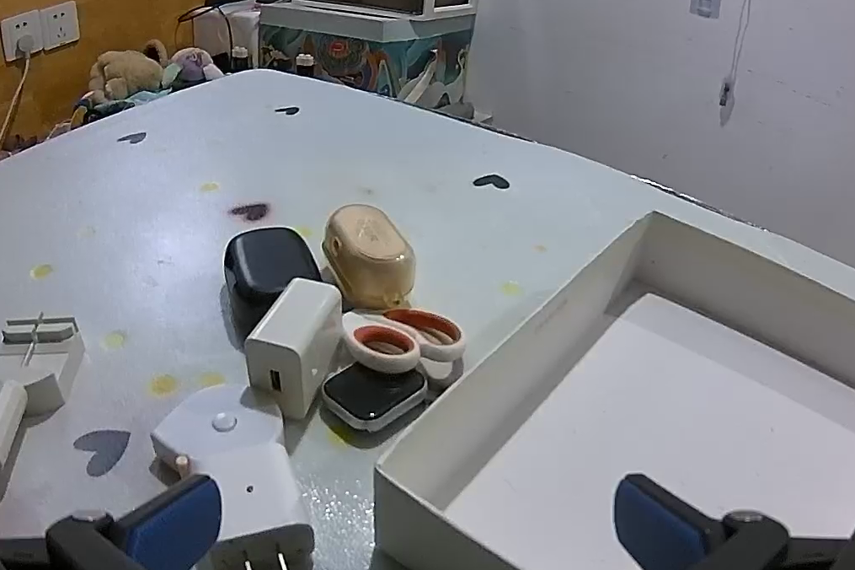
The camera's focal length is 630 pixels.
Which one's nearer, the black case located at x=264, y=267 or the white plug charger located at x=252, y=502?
the white plug charger
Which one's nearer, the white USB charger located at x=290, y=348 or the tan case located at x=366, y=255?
the white USB charger
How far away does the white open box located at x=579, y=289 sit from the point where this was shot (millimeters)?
about 318 mm
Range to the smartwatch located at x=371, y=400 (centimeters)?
about 28.6 cm
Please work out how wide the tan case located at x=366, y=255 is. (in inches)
about 1.8 in
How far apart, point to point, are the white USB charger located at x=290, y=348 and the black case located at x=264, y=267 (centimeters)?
about 8.7 cm
